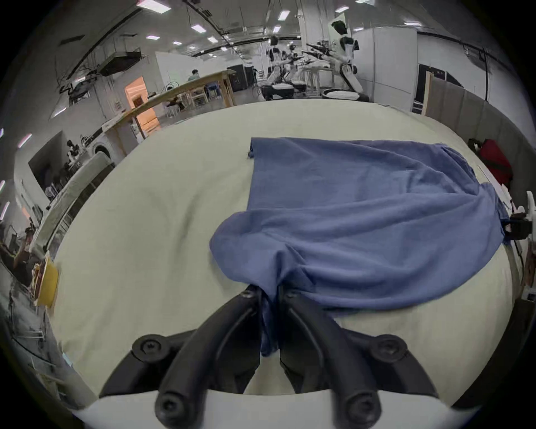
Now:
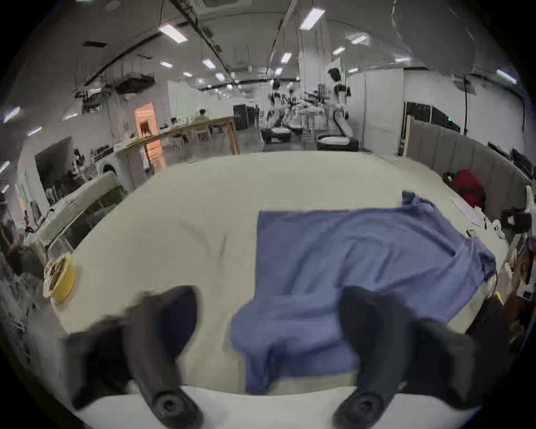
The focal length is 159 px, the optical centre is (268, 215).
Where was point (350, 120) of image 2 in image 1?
[359, 75]
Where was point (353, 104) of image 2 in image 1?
[361, 61]
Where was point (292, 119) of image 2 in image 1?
[294, 76]
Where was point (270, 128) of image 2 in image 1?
[270, 85]
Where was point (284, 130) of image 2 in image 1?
[286, 86]
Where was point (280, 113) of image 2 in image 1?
[280, 69]
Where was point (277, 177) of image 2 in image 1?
[275, 122]
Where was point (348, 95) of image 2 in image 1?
[356, 48]
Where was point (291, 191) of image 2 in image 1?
[294, 135]
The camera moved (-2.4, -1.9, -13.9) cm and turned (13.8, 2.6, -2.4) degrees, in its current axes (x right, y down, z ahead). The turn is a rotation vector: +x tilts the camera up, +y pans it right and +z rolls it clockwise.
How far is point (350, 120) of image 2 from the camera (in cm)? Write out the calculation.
Match in image 1: (359, 75)
Lens distortion: too large to triangulate
Estimated depth ≈ 306.0 cm
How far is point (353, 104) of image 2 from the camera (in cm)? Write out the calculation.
Match in image 1: (361, 61)
Lens distortion: too large to triangulate
Estimated depth ≈ 272.3 cm
